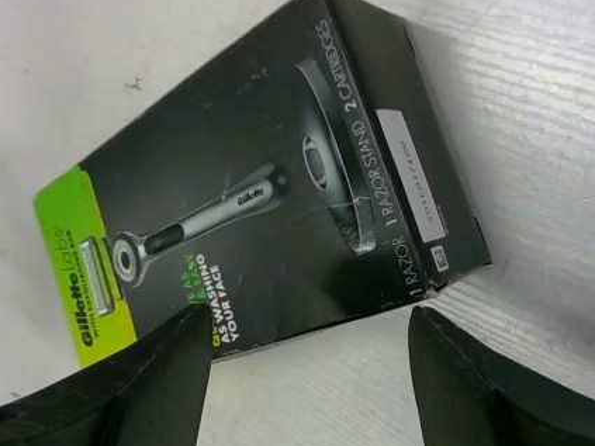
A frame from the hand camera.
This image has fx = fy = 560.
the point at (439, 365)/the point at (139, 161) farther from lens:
The point at (139, 161).
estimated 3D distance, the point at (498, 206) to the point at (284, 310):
81 millimeters.
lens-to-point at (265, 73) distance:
172 millimeters.
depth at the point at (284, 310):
176 millimeters.
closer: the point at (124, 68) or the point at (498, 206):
The point at (498, 206).
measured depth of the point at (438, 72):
195 millimeters.
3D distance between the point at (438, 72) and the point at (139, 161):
114 millimeters.
